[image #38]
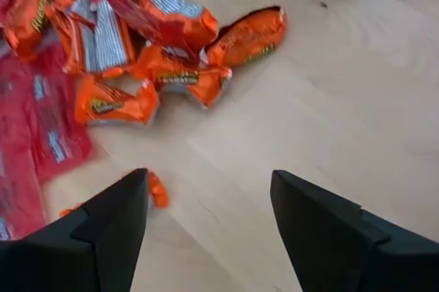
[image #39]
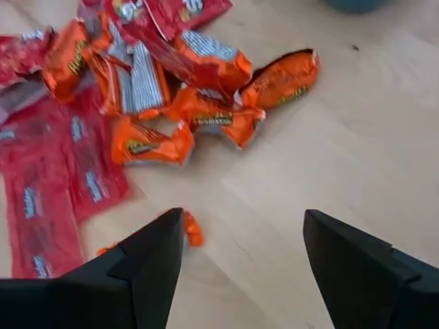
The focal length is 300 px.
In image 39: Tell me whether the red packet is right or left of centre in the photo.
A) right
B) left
B
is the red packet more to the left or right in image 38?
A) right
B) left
B
